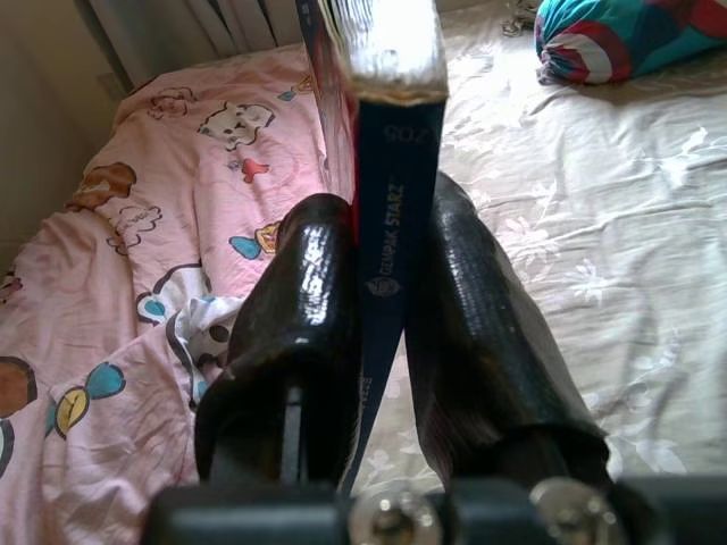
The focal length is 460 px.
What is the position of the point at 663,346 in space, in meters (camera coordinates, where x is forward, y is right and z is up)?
(0.461, 0.317, -0.081)

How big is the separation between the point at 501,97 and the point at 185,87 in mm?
754

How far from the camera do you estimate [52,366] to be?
57.5cm

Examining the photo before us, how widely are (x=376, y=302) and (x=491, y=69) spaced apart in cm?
103.0

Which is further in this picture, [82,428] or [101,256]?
[101,256]

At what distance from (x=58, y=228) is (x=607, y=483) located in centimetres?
94.9

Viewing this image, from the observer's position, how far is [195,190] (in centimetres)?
79.7

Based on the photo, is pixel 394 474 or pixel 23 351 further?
pixel 23 351

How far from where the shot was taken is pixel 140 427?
0.427 metres

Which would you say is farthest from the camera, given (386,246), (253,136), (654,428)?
(253,136)

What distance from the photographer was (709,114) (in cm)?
71.3

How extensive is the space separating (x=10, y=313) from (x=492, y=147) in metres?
0.792

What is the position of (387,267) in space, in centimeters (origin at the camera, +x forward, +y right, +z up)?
(6.9, 0.4, 0.0)

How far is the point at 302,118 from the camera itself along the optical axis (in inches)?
36.75

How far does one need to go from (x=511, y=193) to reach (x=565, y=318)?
0.241m

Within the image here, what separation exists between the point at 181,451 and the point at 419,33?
1.465ft

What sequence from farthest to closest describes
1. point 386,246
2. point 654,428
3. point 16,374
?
point 16,374
point 654,428
point 386,246

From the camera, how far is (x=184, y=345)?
46.5cm

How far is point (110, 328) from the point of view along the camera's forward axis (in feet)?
1.982

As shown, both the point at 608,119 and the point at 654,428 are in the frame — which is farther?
the point at 608,119

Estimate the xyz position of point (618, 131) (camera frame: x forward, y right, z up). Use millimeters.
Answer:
(730, 427, 226)

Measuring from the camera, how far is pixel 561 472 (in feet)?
0.206

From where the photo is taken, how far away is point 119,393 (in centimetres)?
44.2
